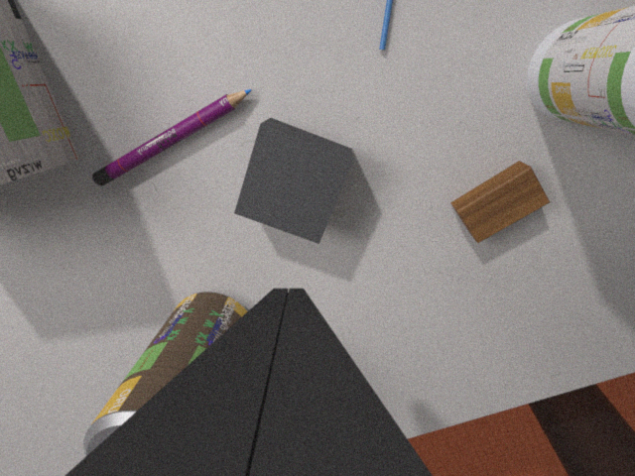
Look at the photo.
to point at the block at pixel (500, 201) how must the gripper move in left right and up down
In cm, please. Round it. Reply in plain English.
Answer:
The horizontal and vertical correction to target the block at pixel (500, 201) is 12 cm right and 2 cm up.
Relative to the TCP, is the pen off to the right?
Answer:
nope
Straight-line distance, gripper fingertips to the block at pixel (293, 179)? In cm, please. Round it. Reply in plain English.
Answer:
The block at pixel (293, 179) is located 10 cm from the end effector's fingertips.
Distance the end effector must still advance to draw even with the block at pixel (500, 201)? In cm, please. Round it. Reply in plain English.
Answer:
Measured along the approach axis, the fingertips are short of the block at pixel (500, 201) by 10 cm.
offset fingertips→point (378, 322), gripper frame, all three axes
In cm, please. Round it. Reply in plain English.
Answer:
Seen from the gripper's frame, the fingertips reach point (378, 322) by moving 6 cm right, 9 cm down and 13 cm forward.
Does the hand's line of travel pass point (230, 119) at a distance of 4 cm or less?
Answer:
nope
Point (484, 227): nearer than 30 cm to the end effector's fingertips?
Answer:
yep
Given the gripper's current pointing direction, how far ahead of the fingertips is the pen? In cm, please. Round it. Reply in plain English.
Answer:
The fingertips would draw even with the pen after a forward move of 12 cm.
